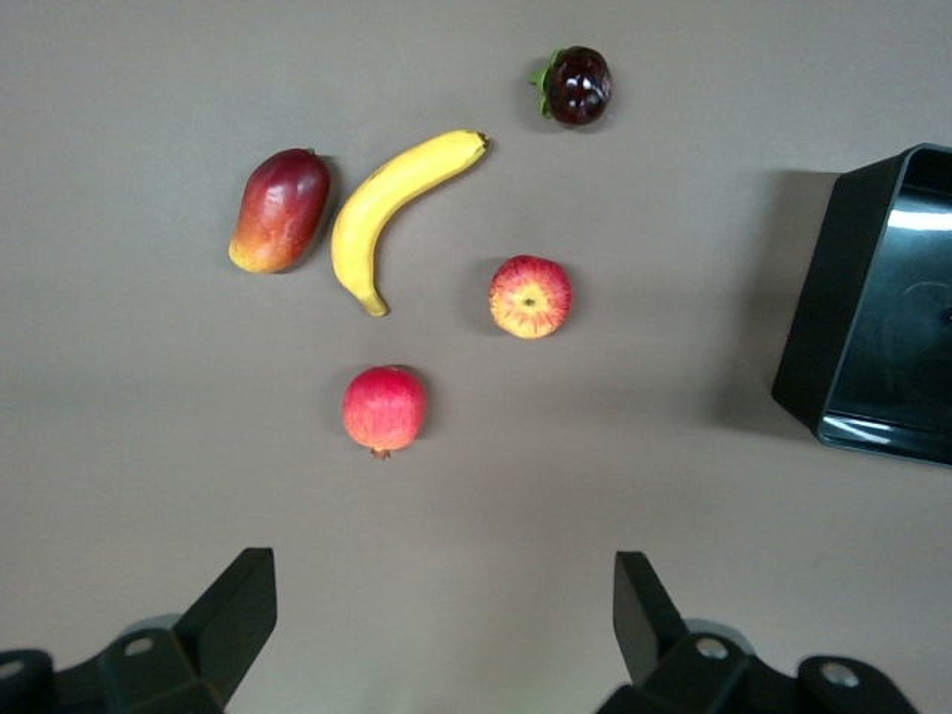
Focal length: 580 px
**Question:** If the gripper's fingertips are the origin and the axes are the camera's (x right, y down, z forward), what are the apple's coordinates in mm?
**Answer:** (53, -122, 329)

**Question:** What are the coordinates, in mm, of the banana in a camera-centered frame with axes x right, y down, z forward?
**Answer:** (-81, -136, 511)

